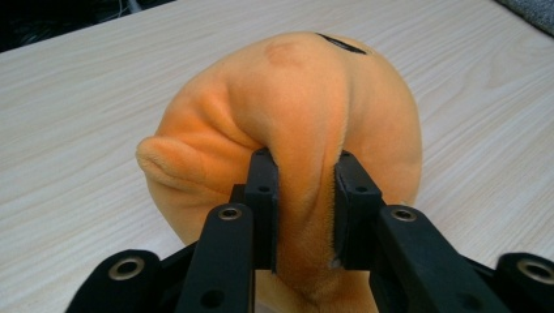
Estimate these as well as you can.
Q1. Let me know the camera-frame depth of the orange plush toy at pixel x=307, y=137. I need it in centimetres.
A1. 9.1 centimetres

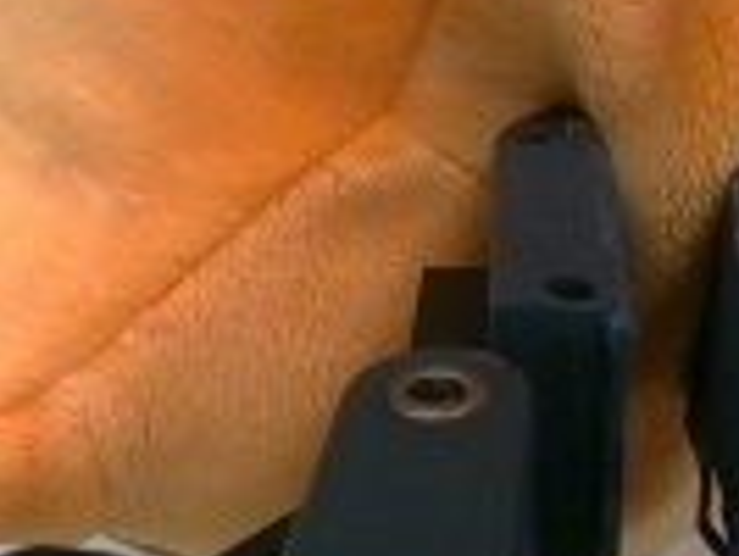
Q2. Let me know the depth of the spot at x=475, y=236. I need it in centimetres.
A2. 10.4 centimetres

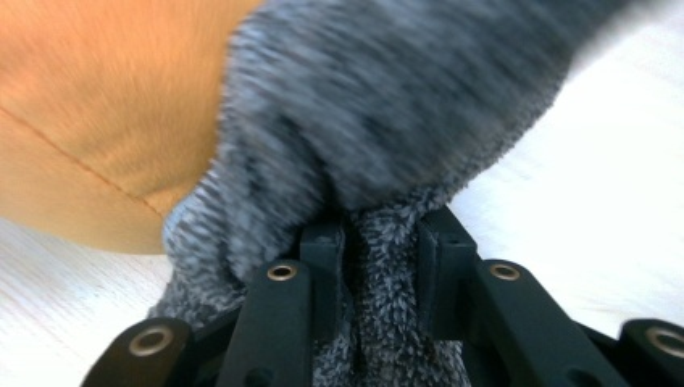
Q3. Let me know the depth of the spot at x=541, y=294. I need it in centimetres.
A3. 6.2 centimetres

